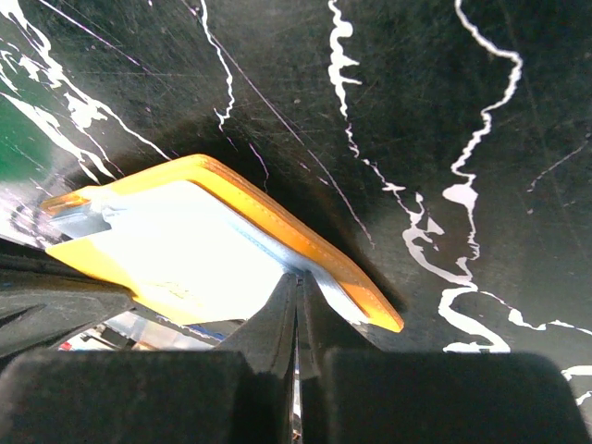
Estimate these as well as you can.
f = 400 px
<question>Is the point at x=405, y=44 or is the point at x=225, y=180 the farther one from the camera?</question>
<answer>The point at x=225, y=180, it's more distant.</answer>
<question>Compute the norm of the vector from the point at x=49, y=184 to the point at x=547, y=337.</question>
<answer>I get 22.4 centimetres.</answer>
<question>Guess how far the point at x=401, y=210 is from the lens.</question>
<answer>Estimated at 9.8 centimetres.</answer>
